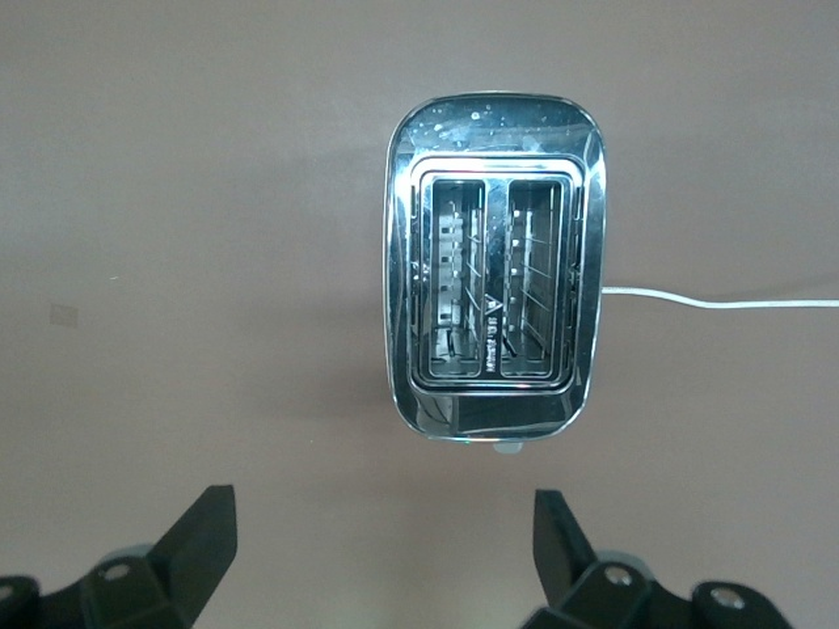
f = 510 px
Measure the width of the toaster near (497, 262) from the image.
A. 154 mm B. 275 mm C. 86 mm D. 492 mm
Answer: A
